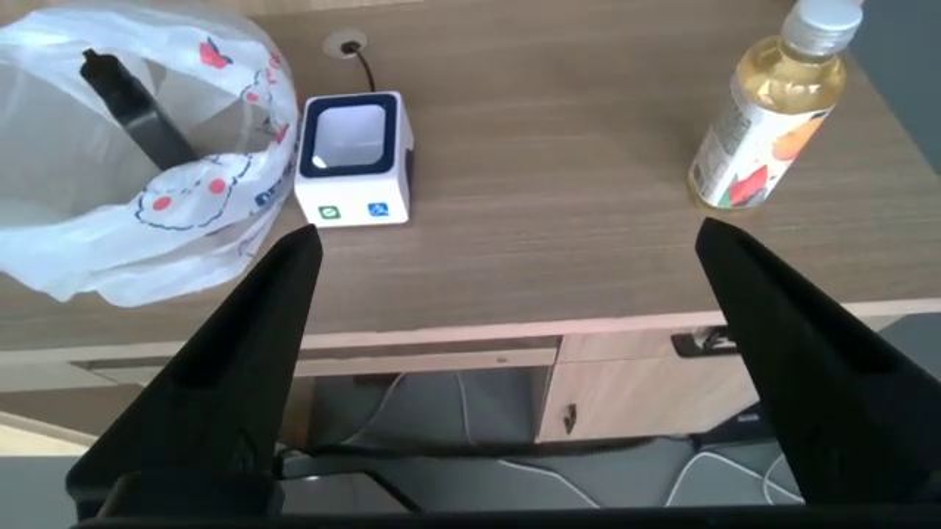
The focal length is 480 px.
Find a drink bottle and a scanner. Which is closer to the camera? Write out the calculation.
Drink bottle: pixel (765, 109), depth ≈ 33.5 cm
Scanner: pixel (353, 155), depth ≈ 41.7 cm
Depths: 33.5 < 41.7
Answer: drink bottle
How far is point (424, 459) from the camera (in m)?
0.99
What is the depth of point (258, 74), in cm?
42.2
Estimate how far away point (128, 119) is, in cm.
40.9
